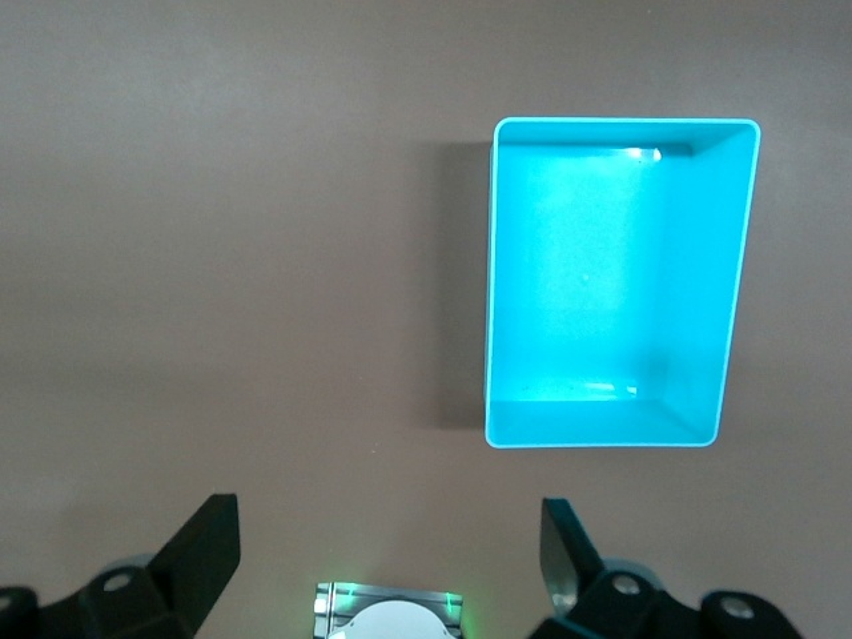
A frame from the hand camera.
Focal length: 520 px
- width across the turquoise bin (inches): 9.8
